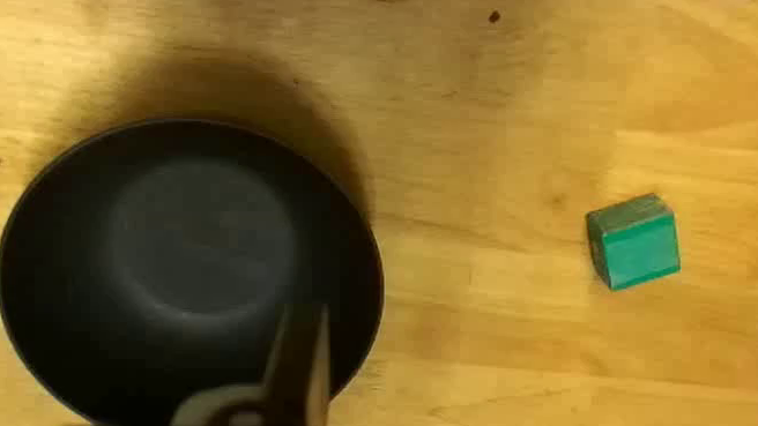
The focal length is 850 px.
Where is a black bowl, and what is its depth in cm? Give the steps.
Location: (180, 229)
Edges: (3, 316), (366, 225)
Size in the image = sqrt((366 - 3)^2 + (316 - 225)^2) = 374 px
Actual size ≈ 17.1 cm
Distance from the camera = focal length * actual size / size in the image = 850 * 17.1 / 374 = 38.9 cm
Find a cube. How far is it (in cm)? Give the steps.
Location: (632, 226)
Edges: (592, 254), (675, 229)
Size in the image = sqrt((675 - 592)^2 + (254 - 229)^2) = 87 px
Actual size ≈ 4.5 cm
Distance from the camera = focal length * actual size / size in the image = 850 * 4.5 / 87 = 44.0 cm
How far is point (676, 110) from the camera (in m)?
0.433
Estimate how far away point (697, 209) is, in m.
0.459
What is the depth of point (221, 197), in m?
0.422
